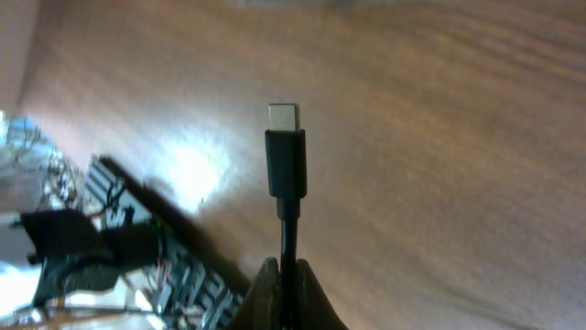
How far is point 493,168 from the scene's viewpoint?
0.241 metres

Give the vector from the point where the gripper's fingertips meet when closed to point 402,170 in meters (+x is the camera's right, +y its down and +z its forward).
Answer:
(0.104, -0.028, 0.180)

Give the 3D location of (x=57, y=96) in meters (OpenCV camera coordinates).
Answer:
(-0.461, -0.133, 0.582)

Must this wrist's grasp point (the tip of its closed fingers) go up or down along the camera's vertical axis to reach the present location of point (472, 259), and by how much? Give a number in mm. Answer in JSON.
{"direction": "down", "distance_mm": 46}

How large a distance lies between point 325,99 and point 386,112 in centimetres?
6.5

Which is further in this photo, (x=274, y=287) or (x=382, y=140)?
(x=382, y=140)

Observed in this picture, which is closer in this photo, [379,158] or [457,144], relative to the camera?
[457,144]

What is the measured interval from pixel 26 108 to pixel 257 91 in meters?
0.616

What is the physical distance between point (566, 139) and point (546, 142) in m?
0.012

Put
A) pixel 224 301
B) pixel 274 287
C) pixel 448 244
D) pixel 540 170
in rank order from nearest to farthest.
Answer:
pixel 274 287 → pixel 540 170 → pixel 448 244 → pixel 224 301

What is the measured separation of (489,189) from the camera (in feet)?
0.795

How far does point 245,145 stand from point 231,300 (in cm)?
18.0

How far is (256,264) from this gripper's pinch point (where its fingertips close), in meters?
0.273

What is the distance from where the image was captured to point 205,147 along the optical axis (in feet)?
1.285

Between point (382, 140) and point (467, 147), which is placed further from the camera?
point (382, 140)

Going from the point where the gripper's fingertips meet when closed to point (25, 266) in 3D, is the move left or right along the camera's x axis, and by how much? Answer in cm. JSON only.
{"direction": "left", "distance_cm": 22.3}

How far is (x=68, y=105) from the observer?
0.563m

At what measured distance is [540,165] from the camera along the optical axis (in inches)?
8.93

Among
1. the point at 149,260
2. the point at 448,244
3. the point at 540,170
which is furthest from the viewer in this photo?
the point at 149,260

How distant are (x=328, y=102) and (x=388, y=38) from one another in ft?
0.271

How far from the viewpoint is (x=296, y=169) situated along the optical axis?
8.6 centimetres

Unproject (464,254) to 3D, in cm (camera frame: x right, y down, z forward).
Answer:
(14.8, 7.6, 25.0)

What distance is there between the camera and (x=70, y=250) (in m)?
0.279

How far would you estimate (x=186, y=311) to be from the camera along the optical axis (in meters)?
0.361

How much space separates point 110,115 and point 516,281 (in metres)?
0.576

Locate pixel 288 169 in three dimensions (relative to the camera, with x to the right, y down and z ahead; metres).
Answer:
(0.000, 0.001, 0.086)

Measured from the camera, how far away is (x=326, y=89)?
1.023 ft
